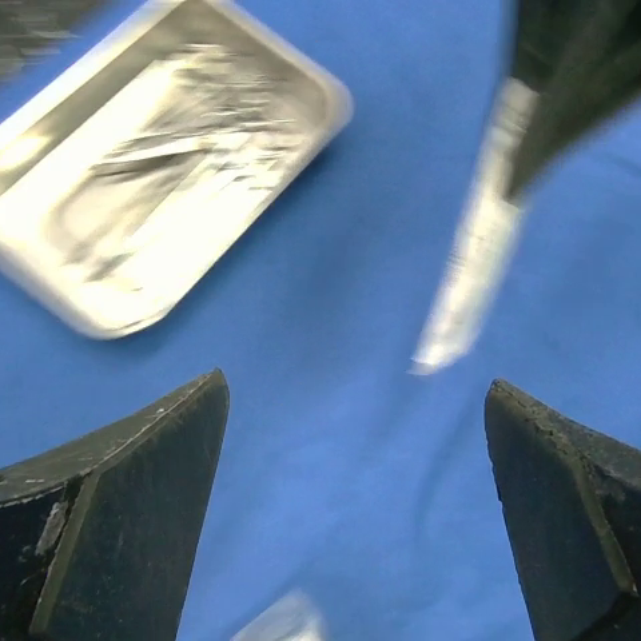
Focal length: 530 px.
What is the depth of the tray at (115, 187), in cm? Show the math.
Actual size ~ 16.3 cm
Opposite edges: (60, 76), (234, 240)
Size in the image = sqrt((234 - 60)**2 + (240 - 76)**2) = 239 px
Depth = focal length * actual size / size in the image = 530 * 16.3 / 239 = 36.1 cm
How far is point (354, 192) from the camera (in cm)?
40.6
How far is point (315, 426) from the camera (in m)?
0.36
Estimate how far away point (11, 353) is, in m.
0.34
